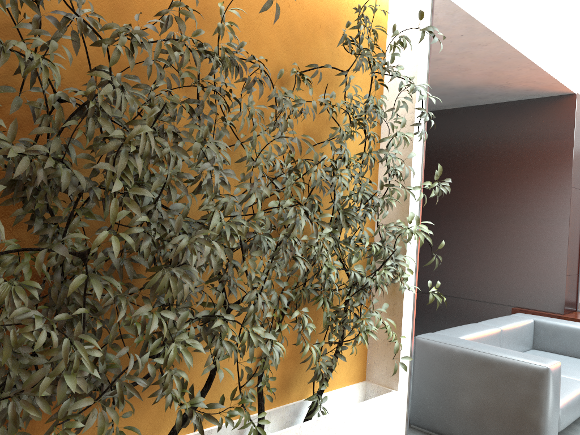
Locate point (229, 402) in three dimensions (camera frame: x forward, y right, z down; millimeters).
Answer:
(2513, -302, 925)

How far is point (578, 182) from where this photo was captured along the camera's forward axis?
5588mm

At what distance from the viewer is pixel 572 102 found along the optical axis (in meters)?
5.45

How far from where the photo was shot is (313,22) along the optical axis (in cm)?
284

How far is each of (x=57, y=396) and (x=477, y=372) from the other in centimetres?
268

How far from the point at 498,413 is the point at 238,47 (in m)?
2.67

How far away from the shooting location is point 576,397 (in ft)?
11.0

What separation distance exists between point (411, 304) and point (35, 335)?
2.36 meters

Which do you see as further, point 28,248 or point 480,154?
point 480,154

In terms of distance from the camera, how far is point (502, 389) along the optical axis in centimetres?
313

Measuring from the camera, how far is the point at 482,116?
6147mm

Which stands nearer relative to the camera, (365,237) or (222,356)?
(222,356)

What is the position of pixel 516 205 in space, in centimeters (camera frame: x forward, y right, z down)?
(581, 262, -13)

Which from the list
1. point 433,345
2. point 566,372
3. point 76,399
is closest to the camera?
point 76,399

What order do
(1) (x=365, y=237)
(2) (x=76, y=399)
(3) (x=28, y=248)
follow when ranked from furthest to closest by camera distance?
(1) (x=365, y=237)
(2) (x=76, y=399)
(3) (x=28, y=248)

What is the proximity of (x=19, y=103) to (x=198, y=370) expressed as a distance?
4.58 ft

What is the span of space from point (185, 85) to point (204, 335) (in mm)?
1105

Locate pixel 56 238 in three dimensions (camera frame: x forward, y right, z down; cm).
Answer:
(170, -79, 7)

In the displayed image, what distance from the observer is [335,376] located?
3098mm

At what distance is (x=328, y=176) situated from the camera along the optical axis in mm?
2595

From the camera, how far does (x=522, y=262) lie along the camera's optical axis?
573 centimetres

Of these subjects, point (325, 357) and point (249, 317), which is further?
point (325, 357)

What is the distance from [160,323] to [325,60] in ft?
6.21
